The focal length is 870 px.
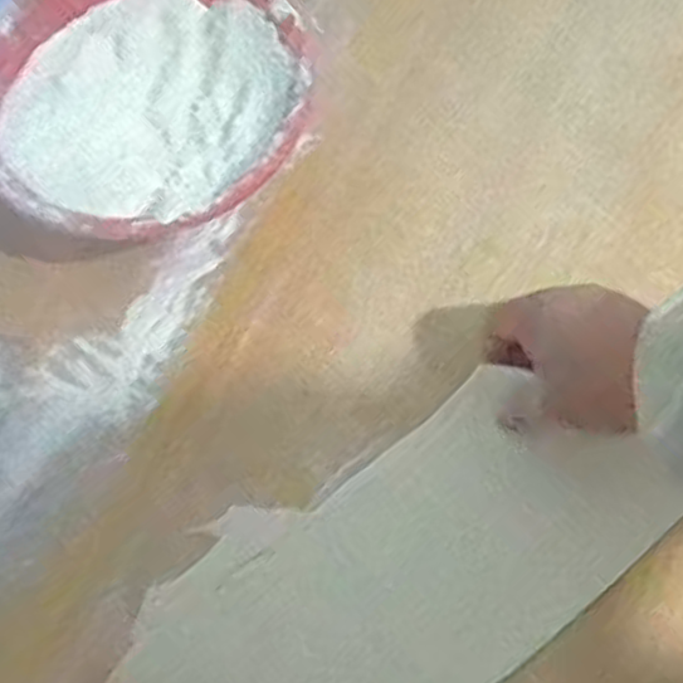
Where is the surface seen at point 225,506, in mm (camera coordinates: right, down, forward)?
(-66, 93, 493)

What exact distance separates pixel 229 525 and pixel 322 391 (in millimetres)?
95

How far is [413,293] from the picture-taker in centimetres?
53.9

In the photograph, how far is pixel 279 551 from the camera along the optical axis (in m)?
0.479

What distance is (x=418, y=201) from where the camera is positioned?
0.569 meters

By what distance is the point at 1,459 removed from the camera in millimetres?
507

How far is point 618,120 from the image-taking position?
583 millimetres

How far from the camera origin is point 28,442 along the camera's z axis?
1.676ft

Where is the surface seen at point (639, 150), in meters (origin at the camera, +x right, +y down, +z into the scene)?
(0.196, -0.126, 0.573)

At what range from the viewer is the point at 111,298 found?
53.9 cm

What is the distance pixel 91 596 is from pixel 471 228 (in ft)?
1.047

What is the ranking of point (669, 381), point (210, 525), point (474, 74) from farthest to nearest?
1. point (474, 74)
2. point (210, 525)
3. point (669, 381)

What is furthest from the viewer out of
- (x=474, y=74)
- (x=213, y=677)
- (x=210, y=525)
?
(x=474, y=74)

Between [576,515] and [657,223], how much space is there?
0.663ft

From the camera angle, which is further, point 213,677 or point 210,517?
point 210,517

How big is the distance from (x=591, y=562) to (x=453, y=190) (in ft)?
0.814

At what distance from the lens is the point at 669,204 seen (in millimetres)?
560

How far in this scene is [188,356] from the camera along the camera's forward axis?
0.532 m

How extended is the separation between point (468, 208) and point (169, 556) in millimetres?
285

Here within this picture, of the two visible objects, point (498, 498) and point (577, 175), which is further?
point (577, 175)

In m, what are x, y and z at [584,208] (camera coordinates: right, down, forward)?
(0.157, -0.086, 0.564)

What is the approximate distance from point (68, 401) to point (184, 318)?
8.5 cm
